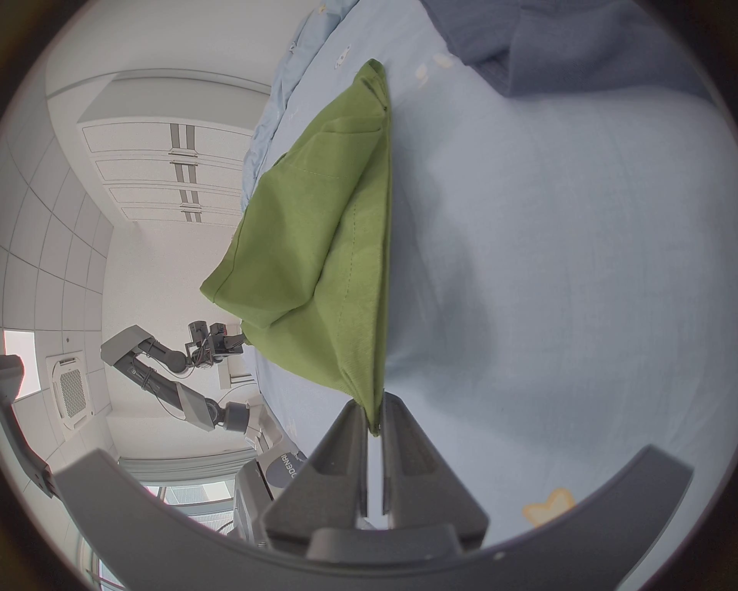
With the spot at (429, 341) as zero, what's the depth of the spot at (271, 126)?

45.8 cm.

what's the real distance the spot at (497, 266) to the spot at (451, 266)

2.0 cm.

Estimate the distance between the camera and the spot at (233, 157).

114.9 cm.

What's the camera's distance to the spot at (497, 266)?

6.5 cm.

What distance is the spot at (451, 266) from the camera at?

8.0 cm.

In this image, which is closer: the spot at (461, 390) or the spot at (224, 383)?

The spot at (461, 390).

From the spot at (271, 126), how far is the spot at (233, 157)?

100.9 cm.

